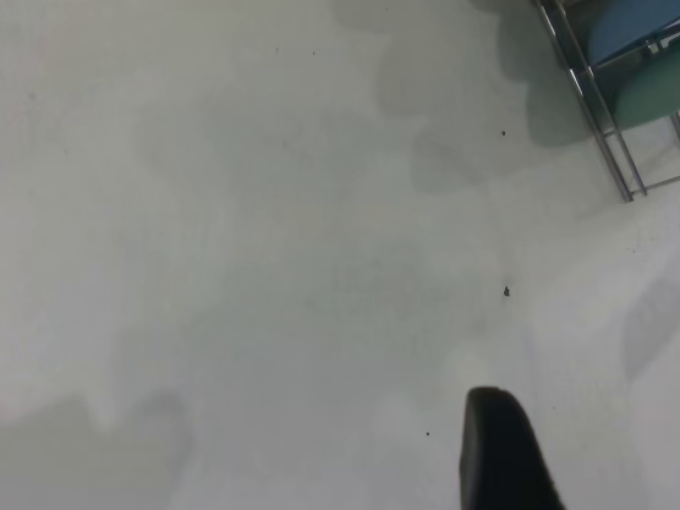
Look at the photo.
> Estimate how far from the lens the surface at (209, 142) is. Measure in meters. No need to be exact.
about 0.27m
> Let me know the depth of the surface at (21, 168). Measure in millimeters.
about 229mm
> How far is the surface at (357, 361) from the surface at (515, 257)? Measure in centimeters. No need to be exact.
about 11cm
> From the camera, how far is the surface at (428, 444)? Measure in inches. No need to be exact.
about 12in
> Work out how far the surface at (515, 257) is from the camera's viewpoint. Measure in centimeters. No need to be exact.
about 36cm
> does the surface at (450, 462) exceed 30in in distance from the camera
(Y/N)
N
